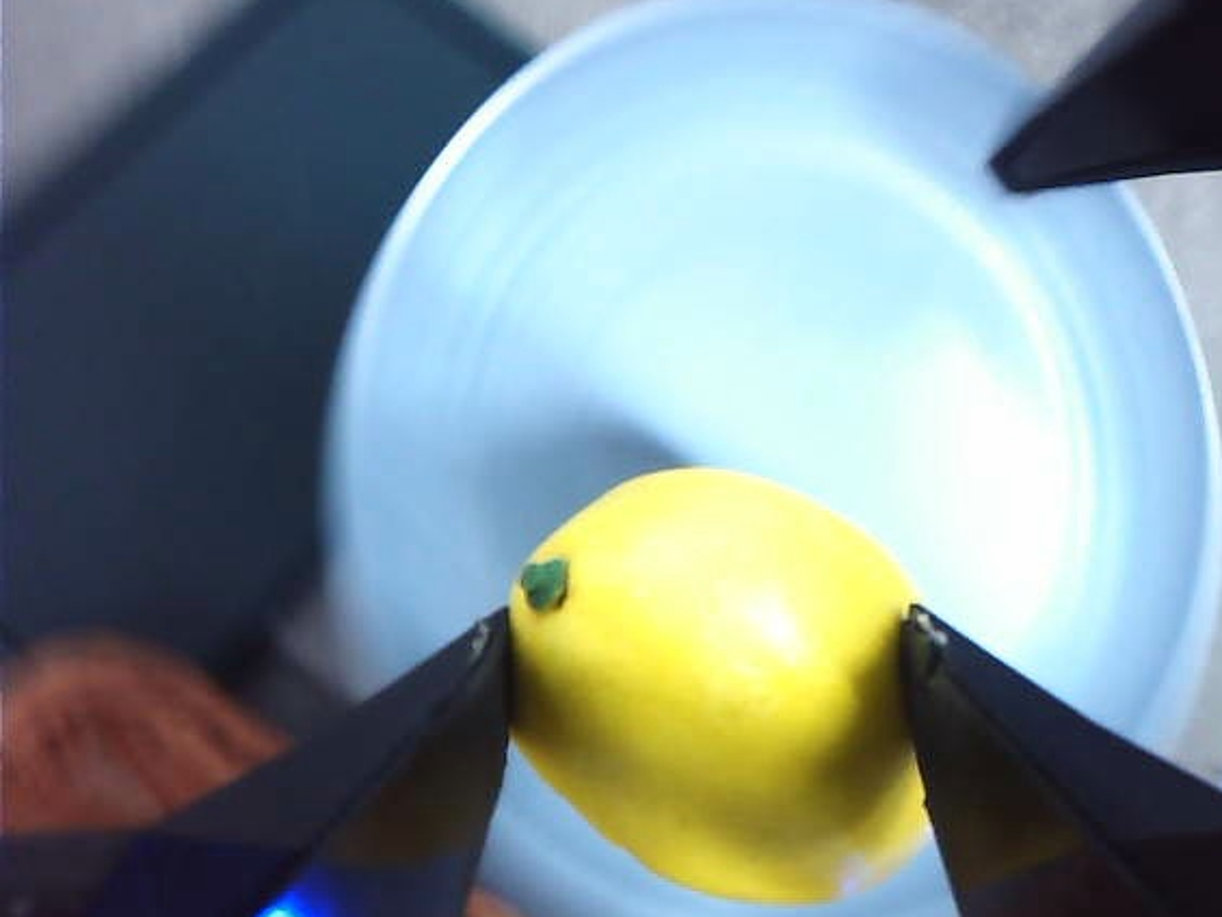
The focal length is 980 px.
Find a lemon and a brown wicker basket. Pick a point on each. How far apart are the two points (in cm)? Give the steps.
Lemon: at (708, 695), depth ≈ 11.5 cm
Brown wicker basket: at (117, 732), depth ≈ 24.8 cm
Offset across the image ≈ 15.5 cm
Depth offset = 24.8 - 11.5 = 13.3 cm
Straight-line distance = sqrt(offset across the image^2 + depth offset^2) = sqrt(15.5^2 + 13.3^2) = 20.4 cm
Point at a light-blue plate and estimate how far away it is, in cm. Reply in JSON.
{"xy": [723, 236], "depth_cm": 22.4}
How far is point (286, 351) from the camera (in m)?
0.330
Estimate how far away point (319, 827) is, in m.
0.079
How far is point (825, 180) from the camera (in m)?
0.228
